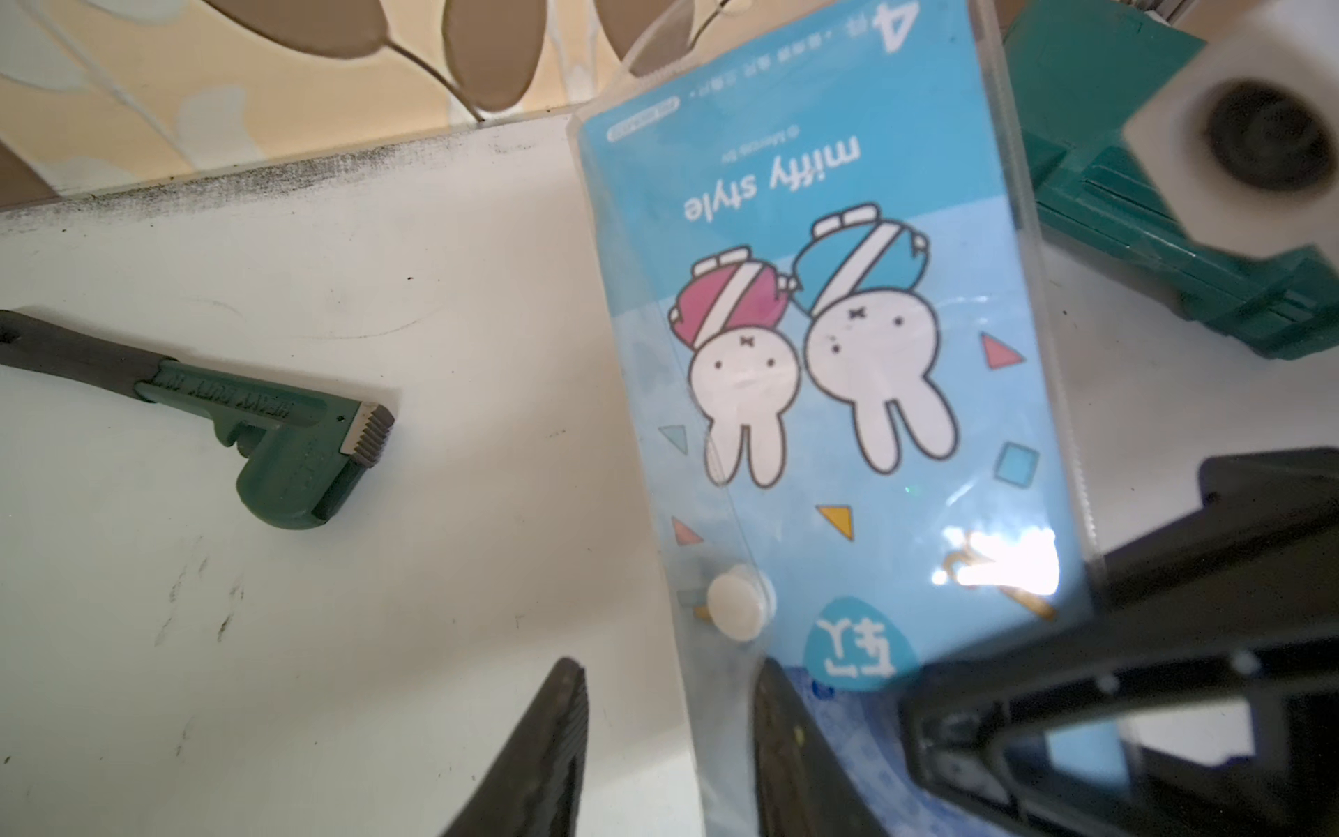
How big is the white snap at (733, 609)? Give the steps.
Actual size ≈ 1.5 cm
Endpoints: (716, 628), (765, 576)
Apparent size = √((765 - 716)² + (628 - 576)²) = 71 px
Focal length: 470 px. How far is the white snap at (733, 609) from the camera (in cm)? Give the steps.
Depth = focal length × actual size / apparent size = 470 × 1.5 / 71 = 9.9 cm
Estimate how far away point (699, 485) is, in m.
0.106
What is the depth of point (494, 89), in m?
0.346
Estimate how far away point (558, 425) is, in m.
0.250
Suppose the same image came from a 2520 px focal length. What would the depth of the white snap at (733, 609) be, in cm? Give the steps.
Depth = focal length × actual size / apparent size = 2520 × 1.5 / 71 = 53.2 cm
